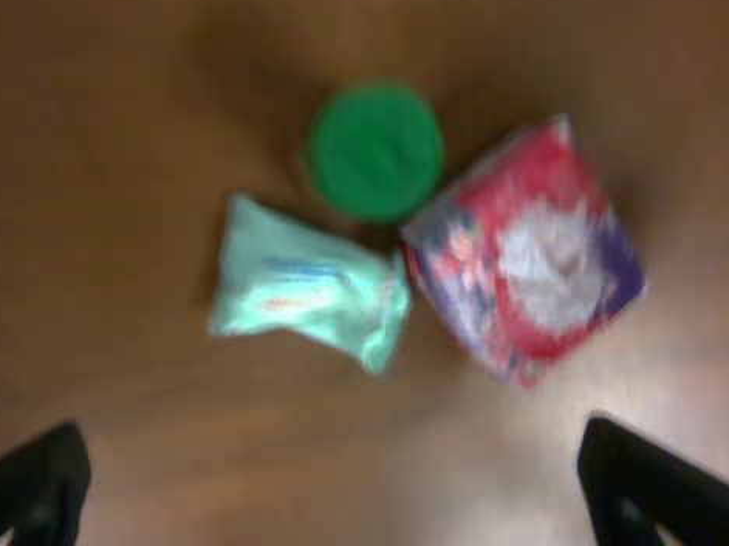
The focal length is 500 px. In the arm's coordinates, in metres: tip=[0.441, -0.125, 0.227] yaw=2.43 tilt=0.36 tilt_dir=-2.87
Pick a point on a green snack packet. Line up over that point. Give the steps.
Green snack packet: at (310, 285)
Spot straight below the gripper: (266, 276)
Error right in the image ≈ 0.025 m
Error up in the image ≈ -0.008 m
Image right, in the arm's axes = (cos(yaw), sin(yaw)) = (cos(2.43), sin(2.43)) = (-0.757, 0.653)
Image up, in the arm's axes = (-sin(yaw), cos(yaw)) = (-0.653, -0.757)
Move = error right × image right + error up × image up = 0.025 × (-0.757, 0.653) + (-0.008) × (-0.653, -0.757) = (-0.014, 0.022) m
New position = tip + move = (0.441, -0.125) + (-0.014, 0.022) = (0.427, -0.103) m
Distance to move = √((-0.014)² + 0.022²) = 0.026 m
Lined up to begin with (within 0.02 m)? 0.026 ≥ 0.02, so no
